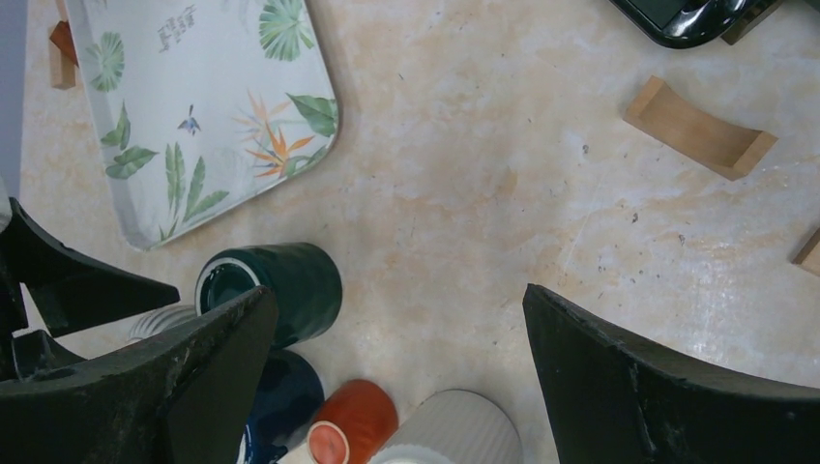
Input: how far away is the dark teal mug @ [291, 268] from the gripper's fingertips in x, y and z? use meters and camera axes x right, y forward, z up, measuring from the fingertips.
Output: -0.087, 0.173, -0.005
